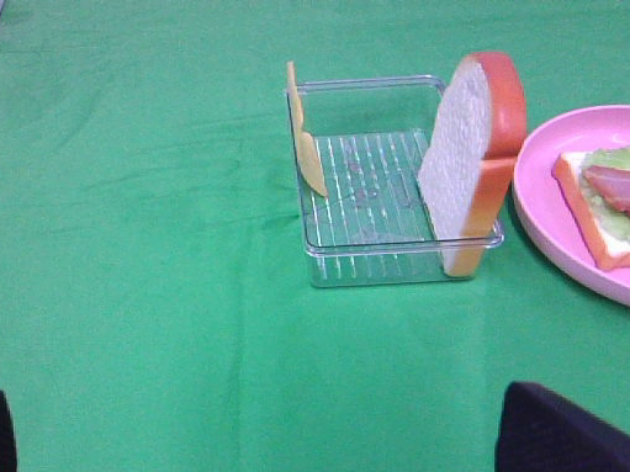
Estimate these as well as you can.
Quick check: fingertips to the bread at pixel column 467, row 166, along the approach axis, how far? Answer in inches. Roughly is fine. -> 11 in
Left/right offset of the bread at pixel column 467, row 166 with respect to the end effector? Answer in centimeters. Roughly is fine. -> right by 14 cm
